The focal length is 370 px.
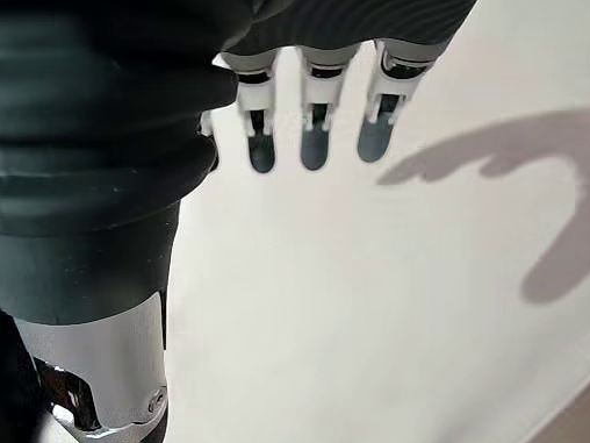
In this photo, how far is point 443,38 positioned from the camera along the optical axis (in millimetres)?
105

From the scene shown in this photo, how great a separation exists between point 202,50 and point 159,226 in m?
0.027

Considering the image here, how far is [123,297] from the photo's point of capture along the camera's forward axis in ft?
0.193

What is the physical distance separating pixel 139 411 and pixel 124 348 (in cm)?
2.0

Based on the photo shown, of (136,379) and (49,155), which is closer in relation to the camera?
(49,155)

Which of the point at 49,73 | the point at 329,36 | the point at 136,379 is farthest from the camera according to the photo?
the point at 329,36

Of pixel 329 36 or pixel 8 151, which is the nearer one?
pixel 8 151

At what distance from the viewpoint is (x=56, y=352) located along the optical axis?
0.059 metres

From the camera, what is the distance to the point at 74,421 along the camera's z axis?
6.7cm

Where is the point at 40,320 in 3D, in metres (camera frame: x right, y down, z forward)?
(-0.042, 0.016, 0.055)

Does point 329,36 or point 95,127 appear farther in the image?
point 329,36

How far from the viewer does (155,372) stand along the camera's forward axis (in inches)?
2.85

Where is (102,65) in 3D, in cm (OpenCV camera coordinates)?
(-2.3, -1.8, 4.4)

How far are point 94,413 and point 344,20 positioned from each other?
0.331 ft

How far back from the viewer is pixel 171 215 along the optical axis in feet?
0.203

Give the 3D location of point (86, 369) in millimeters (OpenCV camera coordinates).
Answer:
(-38, 27, 62)

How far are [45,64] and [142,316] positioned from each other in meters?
0.042

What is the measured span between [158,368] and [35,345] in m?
0.024

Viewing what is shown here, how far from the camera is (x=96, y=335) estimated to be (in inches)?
2.33

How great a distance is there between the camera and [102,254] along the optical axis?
0.175 feet

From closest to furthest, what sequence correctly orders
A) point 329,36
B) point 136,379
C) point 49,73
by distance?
point 49,73
point 136,379
point 329,36

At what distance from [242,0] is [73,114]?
30mm

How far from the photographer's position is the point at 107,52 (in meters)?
0.044
